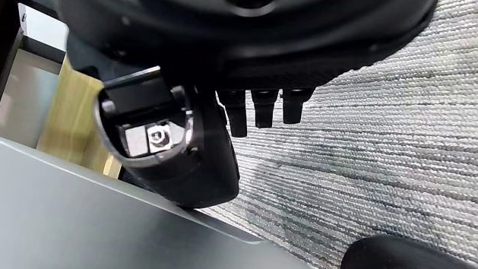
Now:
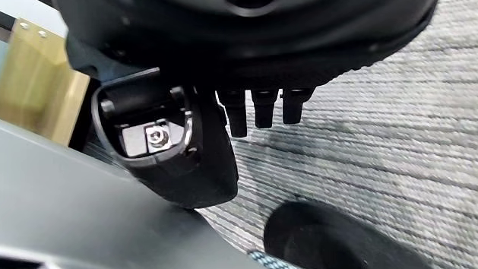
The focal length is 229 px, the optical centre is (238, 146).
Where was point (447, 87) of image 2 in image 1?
out of view
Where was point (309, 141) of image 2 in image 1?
[386, 168]
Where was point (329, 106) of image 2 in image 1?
[407, 129]
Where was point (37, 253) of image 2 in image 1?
out of view
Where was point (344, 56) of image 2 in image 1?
on the gripper
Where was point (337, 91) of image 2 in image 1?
[417, 113]
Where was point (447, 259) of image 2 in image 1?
out of view
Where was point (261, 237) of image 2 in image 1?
out of view
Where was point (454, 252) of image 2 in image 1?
out of view
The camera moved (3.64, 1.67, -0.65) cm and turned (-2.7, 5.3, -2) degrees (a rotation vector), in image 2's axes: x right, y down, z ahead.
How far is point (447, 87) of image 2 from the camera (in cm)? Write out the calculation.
Same point in image 1: out of view, so can't triangulate
Estimated depth ≈ 14.5 cm
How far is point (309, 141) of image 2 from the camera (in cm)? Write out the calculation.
Same point in image 1: (386, 168)
Lens distortion: small
Without the rotation = (386, 168) rotated by (2.7, -5.3, 2) degrees = (356, 161)
Parallax in x = 356 - 309 = 47 px
Pixels from centre = 356 - 238 = 118 px
Depth = (focal length * move right - pixels from centre * move ahead) / parallax = (229 * 3.64 - 118 * (-0.65)) / 47 = (833.56 - (-76.7)) / 47 = 910.26 / 47 = 19.4 cm
